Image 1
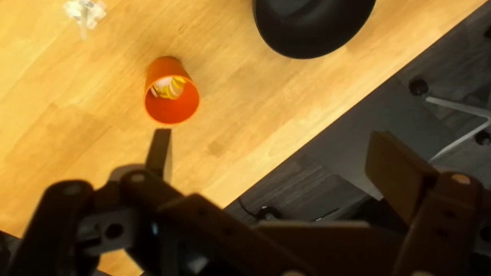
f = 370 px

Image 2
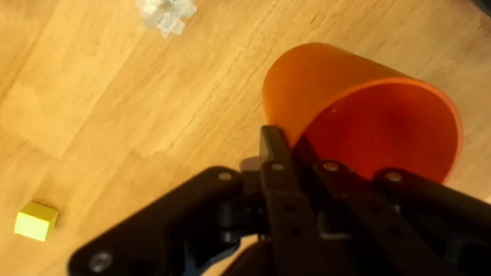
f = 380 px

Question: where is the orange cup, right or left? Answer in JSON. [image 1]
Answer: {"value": "left"}

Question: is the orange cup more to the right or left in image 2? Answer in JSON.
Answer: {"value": "right"}

